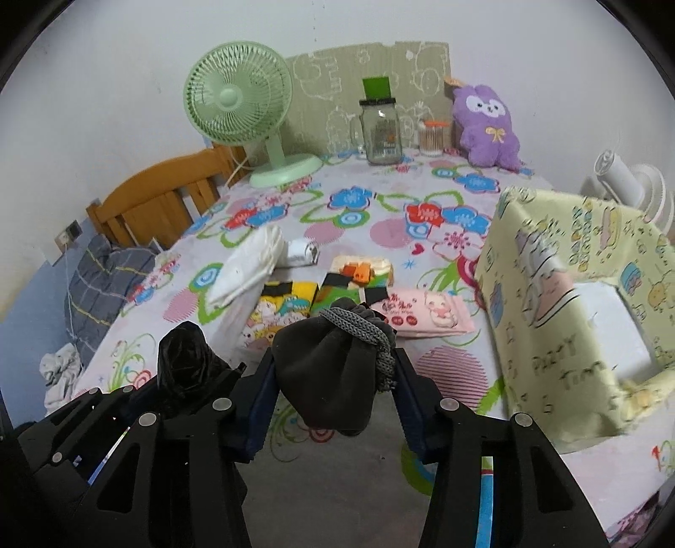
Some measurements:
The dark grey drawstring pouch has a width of 5.3cm.
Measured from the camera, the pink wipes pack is 17.5cm away.
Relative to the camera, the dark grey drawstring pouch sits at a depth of 9.8cm.
